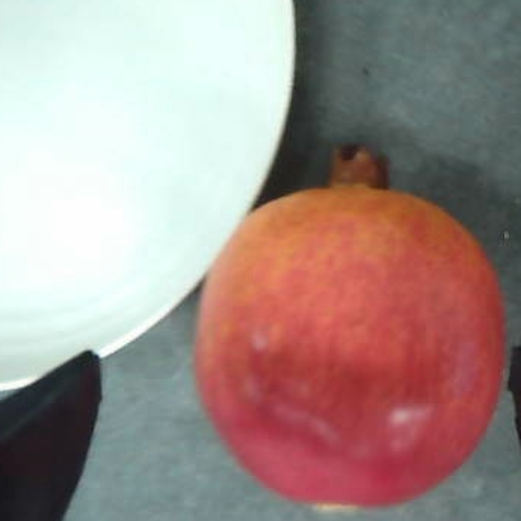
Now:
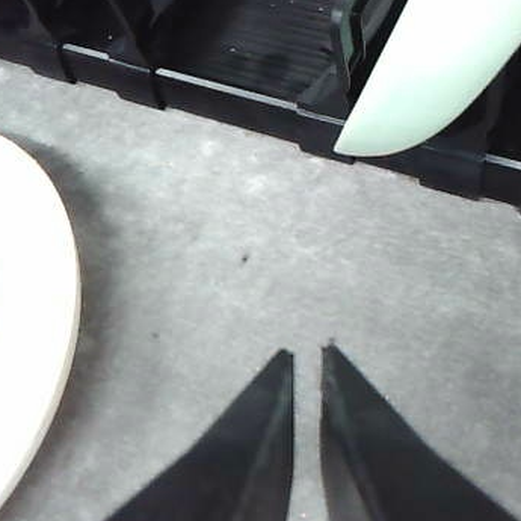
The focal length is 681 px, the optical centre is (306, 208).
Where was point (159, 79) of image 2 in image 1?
out of view
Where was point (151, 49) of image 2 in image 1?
out of view
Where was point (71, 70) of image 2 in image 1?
out of view
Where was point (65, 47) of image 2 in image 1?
out of view
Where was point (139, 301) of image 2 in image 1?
[341, 28]
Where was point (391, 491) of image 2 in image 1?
on the gripper
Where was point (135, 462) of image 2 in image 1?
hidden
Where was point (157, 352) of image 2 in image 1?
[369, 91]
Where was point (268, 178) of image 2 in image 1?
out of view
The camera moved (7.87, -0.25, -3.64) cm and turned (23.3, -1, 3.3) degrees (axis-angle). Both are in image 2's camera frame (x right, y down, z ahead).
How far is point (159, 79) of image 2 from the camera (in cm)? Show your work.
Match in image 1: out of view, so can't triangulate
Depth: about 29.0 cm
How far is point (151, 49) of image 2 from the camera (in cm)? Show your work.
Match in image 1: out of view, so can't triangulate
Depth: about 28.2 cm
